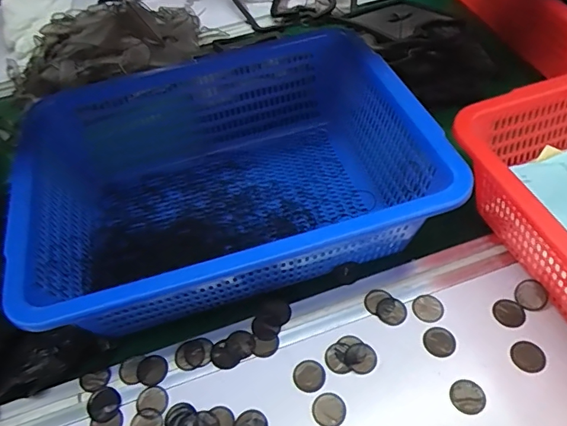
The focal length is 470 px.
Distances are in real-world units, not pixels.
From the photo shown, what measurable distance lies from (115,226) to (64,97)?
0.147 m

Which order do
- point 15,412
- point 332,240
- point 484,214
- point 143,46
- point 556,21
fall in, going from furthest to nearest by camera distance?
point 143,46 > point 556,21 > point 484,214 > point 15,412 > point 332,240

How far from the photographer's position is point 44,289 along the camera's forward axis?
1.250 feet

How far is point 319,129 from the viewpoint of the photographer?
59.9 centimetres

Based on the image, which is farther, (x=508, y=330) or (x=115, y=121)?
(x=115, y=121)

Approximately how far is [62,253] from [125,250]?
0.076 metres

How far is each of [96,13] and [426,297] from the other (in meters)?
0.577

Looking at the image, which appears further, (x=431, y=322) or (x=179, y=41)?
(x=179, y=41)

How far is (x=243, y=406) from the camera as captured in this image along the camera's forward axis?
39.6 cm

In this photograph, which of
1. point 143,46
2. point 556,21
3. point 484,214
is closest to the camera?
point 484,214

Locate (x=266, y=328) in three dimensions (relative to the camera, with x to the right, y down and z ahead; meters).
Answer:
(-0.016, 0.110, 0.443)

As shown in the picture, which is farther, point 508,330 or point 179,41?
point 179,41

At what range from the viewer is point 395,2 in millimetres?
813

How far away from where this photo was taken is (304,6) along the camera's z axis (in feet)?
2.643

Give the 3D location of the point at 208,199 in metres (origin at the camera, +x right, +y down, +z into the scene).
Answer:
(-0.089, -0.016, 0.548)

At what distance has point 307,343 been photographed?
16.86 inches

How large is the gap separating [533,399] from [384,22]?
1.866 ft

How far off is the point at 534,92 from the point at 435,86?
7.70 inches

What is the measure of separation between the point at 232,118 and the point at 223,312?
0.817 ft

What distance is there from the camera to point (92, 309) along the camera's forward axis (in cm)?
33.9

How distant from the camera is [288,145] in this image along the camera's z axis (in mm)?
585

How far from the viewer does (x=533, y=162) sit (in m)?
0.491

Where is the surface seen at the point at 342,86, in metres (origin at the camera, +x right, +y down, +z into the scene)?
(0.069, -0.148, 0.549)
